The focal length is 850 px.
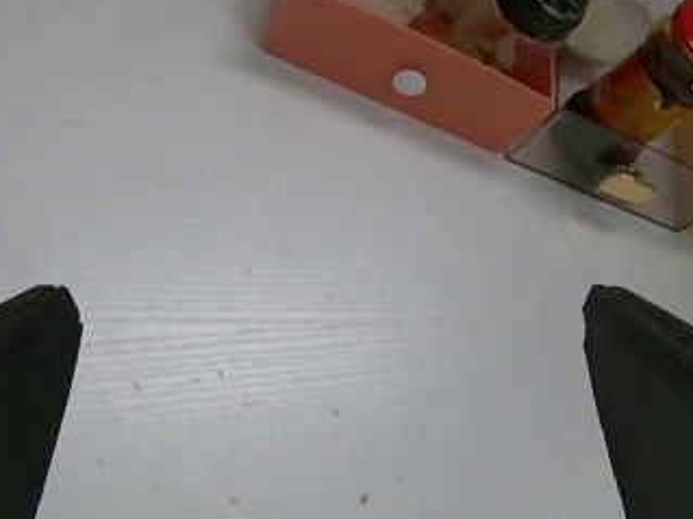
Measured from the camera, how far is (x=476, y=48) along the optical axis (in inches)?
21.42

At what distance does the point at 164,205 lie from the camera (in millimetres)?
459

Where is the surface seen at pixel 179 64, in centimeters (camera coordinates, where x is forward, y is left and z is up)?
(49.9, 9.9, 11.6)

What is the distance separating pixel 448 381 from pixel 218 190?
0.17 m

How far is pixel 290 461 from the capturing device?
0.43 m

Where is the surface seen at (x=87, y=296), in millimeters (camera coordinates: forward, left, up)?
(422, 127, -18)

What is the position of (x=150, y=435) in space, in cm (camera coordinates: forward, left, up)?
(41.0, 9.3, -8.3)

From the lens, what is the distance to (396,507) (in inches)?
17.72

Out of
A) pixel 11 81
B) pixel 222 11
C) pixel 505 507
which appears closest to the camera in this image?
pixel 11 81

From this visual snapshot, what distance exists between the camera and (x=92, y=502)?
0.39 meters

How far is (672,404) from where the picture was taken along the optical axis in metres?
0.11

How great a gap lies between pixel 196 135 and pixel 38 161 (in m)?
0.09

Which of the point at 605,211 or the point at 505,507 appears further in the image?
the point at 605,211

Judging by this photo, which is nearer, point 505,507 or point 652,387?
point 652,387

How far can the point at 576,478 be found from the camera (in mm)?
507

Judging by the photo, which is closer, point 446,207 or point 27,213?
point 27,213

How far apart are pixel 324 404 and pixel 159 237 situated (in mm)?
124

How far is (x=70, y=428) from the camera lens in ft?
1.30

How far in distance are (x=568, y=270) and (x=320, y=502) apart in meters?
0.24

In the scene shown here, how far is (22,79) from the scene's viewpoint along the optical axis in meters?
0.45

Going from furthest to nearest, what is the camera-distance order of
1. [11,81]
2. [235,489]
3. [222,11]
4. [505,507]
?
[222,11] → [505,507] → [11,81] → [235,489]

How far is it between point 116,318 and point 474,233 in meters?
0.24

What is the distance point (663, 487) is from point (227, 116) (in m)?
0.42
